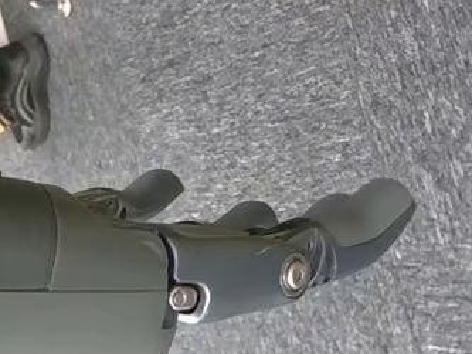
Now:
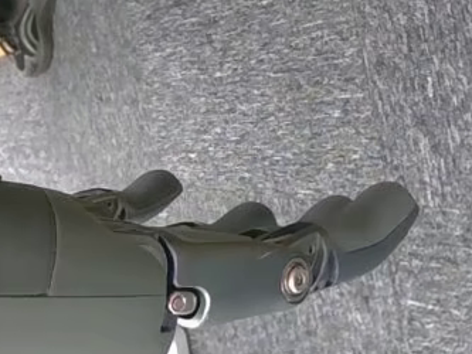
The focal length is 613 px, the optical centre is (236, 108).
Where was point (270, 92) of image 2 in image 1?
[269, 143]
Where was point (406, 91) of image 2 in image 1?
[404, 128]
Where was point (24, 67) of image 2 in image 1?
[22, 139]
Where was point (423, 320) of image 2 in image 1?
out of view
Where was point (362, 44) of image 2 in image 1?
[356, 86]
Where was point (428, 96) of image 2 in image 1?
[427, 132]
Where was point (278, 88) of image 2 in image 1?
[277, 138]
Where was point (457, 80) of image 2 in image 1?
[453, 112]
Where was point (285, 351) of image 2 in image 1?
out of view
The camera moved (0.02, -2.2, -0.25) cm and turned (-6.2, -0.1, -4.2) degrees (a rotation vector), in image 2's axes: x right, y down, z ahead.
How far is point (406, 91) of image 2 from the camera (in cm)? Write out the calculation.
Match in image 1: (404, 128)
Lens distortion: small
Corrected for the turn = (404, 128) rotated by (6.2, 0.1, 4.2) degrees = (406, 74)
Parallax in y = 74 - 91 = -17 px
Pixels from centre = 74 - 108 = -34 px
Depth = (focal length * move down - pixels from centre * move ahead) / parallax = (613 * (-2.2) - (-34) * (-0.25)) / (-17) = (-1348.6 - 8.5) / (-17) = -1357.1 / (-17) = 79.8 cm
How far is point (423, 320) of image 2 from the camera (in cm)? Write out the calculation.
Match in image 1: out of view, so can't triangulate
Estimated depth: about 86.6 cm
